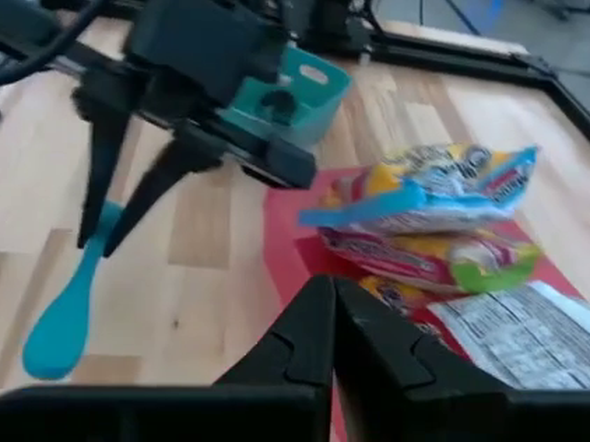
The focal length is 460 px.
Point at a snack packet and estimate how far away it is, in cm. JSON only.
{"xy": [441, 188], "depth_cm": 28.2}
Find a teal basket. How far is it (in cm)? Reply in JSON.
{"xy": [316, 80], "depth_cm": 50.7}
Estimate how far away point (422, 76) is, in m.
0.667
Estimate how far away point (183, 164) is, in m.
0.238
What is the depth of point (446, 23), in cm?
337.4
